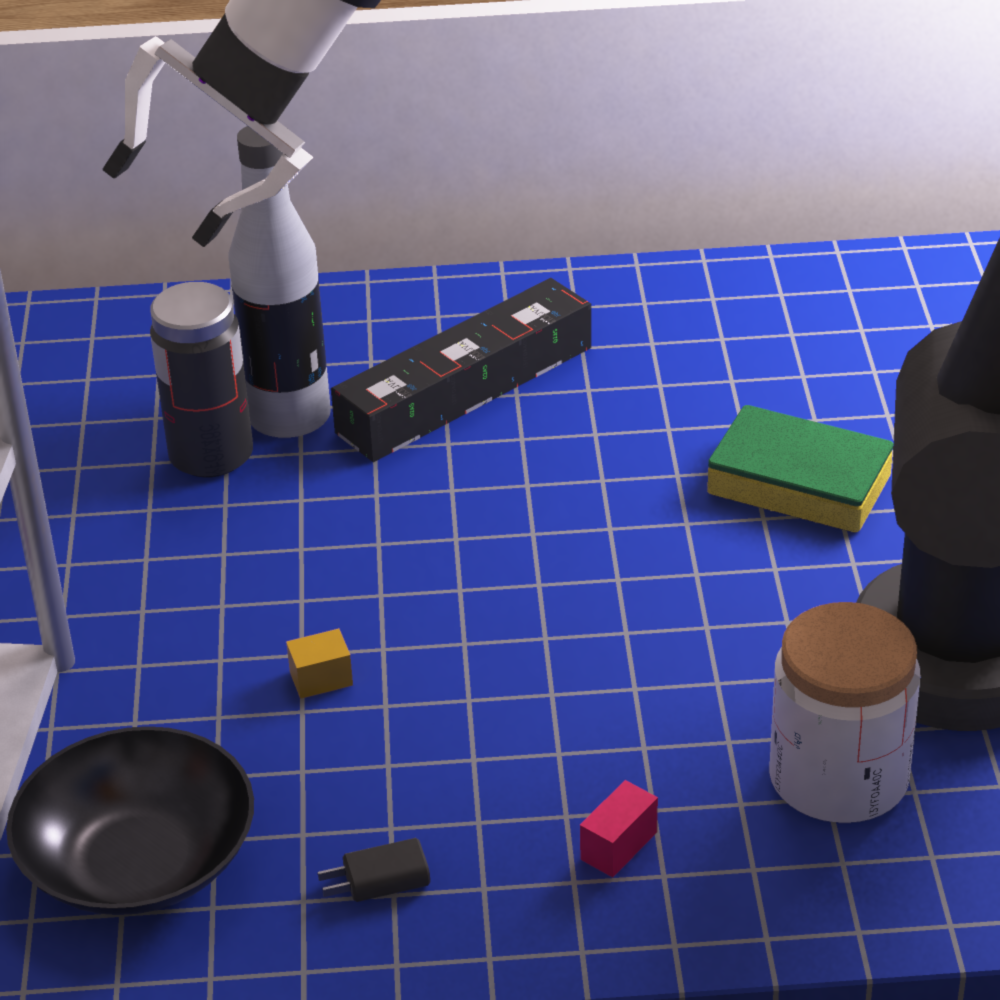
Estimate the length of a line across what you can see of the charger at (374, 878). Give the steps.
Real size ≈ 2.9 cm
Endpoints: (368, 849), (378, 896)
Size in pixels = √((378 - 368)² + (896 - 849)²) = 48 px
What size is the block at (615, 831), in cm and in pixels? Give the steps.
Real size ≈ 5.5 cm
Endpoints: (585, 861), (652, 795)
Size in pixels = √((652 - 585)² + (861 - 795)²) = 94 px
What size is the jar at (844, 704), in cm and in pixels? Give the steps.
Real size ≈ 12.9 cm
Endpoints: (836, 821), (852, 602)
Size in pixels = √((852 - 836)² + (821 - 602)²) = 220 px
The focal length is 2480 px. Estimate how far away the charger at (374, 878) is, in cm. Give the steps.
Depth = focal length × real size / size in pixels = 2480 × 2.9 / 48 = 149.8 cm
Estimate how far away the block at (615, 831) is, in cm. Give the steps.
Depth = focal length × real size / size in pixels = 2480 × 5.5 / 94 = 145.1 cm
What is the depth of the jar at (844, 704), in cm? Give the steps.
Depth = focal length × real size / size in pixels = 2480 × 12.9 / 220 = 145.4 cm
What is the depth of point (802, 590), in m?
1.62
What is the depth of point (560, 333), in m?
1.81
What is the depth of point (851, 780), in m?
1.44
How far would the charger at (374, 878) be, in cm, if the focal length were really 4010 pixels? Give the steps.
Depth = focal length × real size / size in pixels = 4010 × 2.9 / 48 = 242.3 cm
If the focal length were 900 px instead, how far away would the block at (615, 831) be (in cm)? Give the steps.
Depth = focal length × real size / size in pixels = 900 × 5.5 / 94 = 52.7 cm
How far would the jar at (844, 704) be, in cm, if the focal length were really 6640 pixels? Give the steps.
Depth = focal length × real size / size in pixels = 6640 × 12.9 / 220 = 389.3 cm
